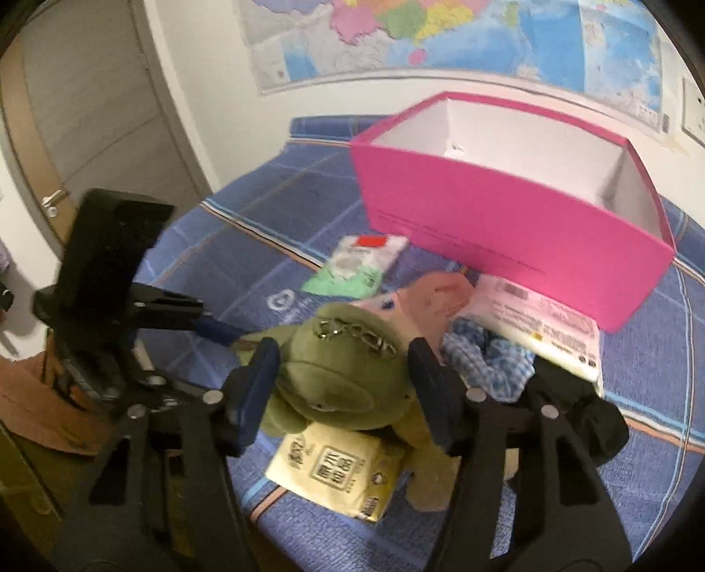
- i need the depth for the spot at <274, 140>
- about 764 mm
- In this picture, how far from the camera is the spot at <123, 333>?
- about 128 mm
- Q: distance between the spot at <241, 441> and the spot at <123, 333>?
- about 126 mm
